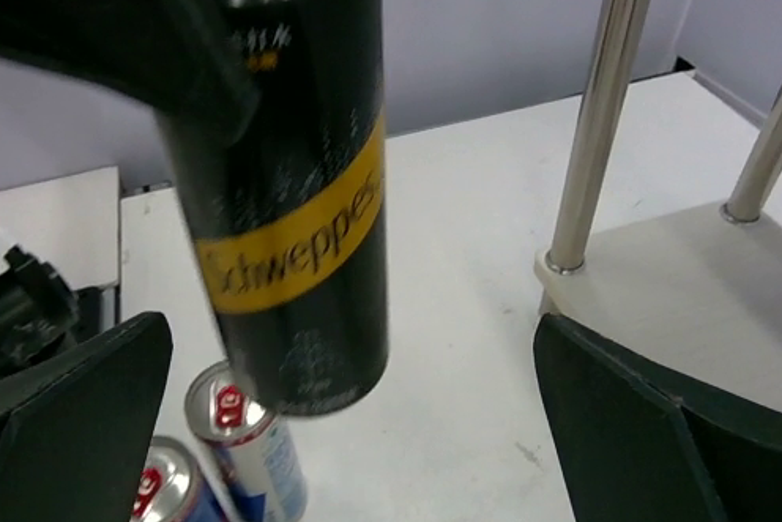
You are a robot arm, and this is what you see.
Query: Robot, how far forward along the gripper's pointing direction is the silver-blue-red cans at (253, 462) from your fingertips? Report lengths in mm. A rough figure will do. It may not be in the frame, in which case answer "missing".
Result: 49
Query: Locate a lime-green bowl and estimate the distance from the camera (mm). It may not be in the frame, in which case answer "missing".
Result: missing
